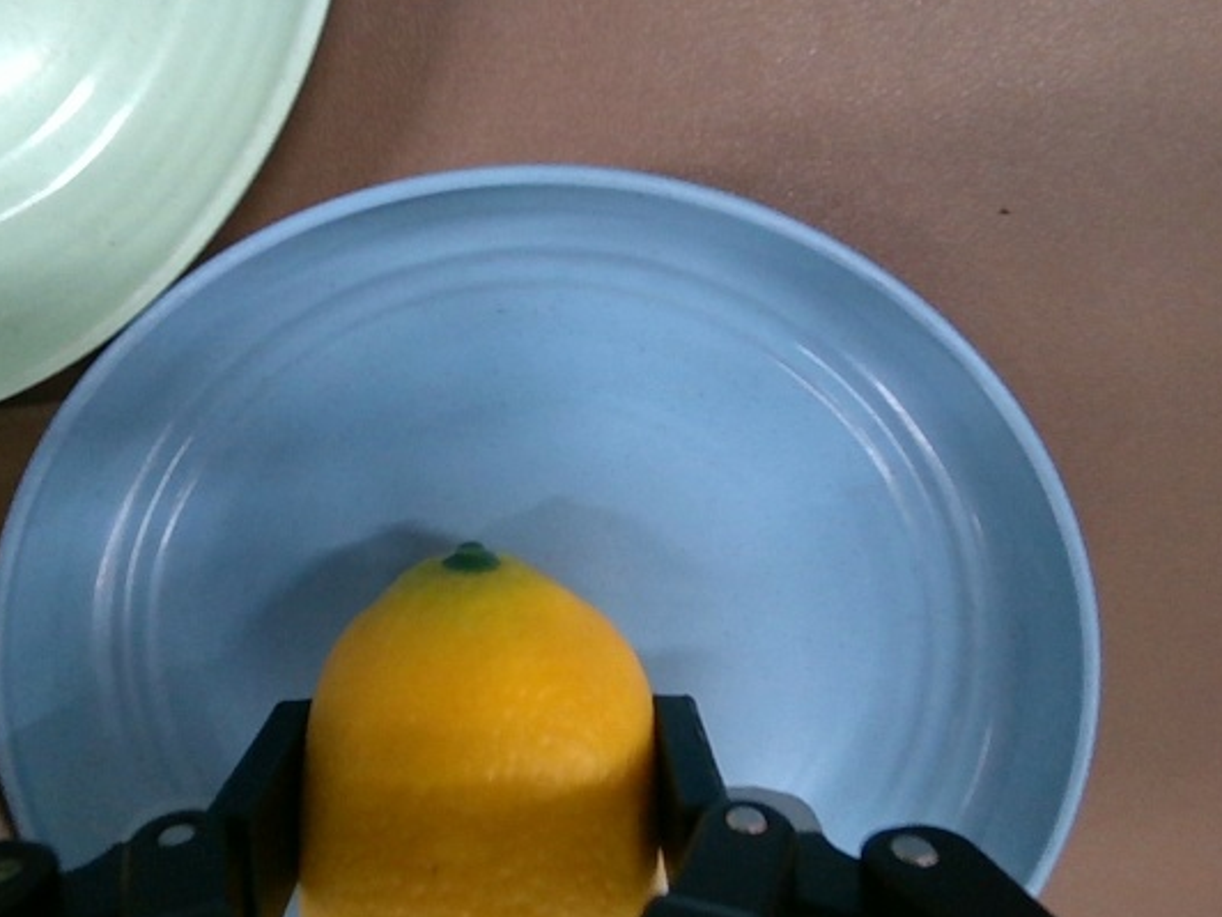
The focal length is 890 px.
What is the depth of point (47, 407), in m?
0.168
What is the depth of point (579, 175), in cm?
13.8
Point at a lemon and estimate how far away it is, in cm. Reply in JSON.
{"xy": [476, 754], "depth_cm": 12.2}
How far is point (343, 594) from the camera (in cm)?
17.0
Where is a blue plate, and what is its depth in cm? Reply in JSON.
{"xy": [834, 545], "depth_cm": 16.6}
